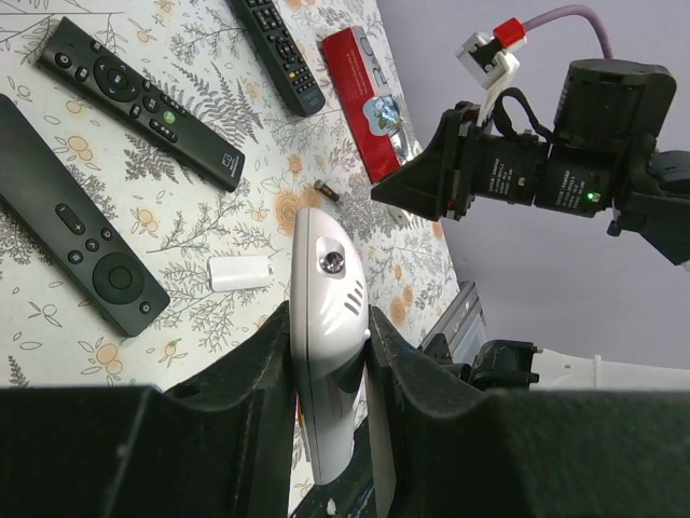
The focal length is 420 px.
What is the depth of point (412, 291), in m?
0.60
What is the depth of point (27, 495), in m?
0.03
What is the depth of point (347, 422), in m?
0.14
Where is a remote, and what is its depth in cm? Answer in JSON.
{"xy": [41, 194], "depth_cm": 23.1}
